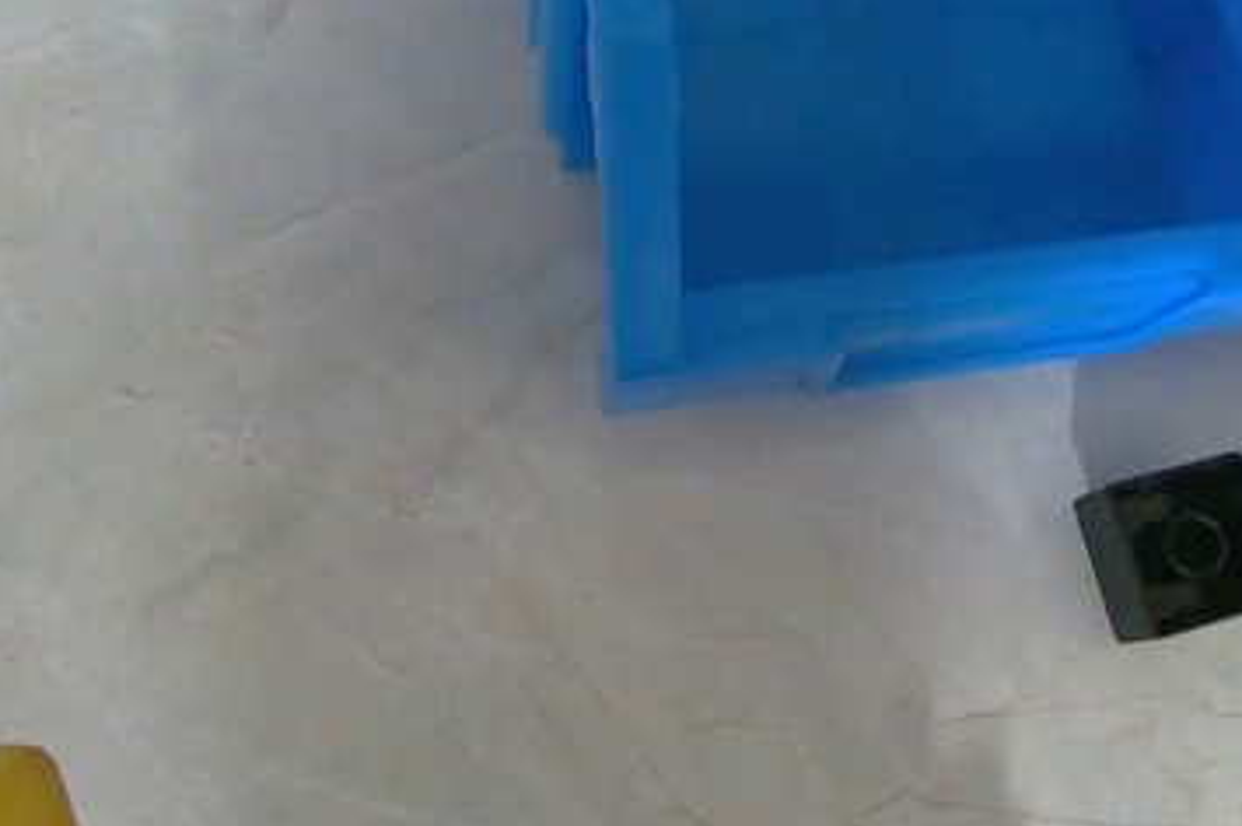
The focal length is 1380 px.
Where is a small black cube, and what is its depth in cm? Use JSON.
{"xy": [1177, 540], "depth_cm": 27.7}
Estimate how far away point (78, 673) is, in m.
0.257
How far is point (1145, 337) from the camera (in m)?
0.278
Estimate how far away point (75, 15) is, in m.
0.293
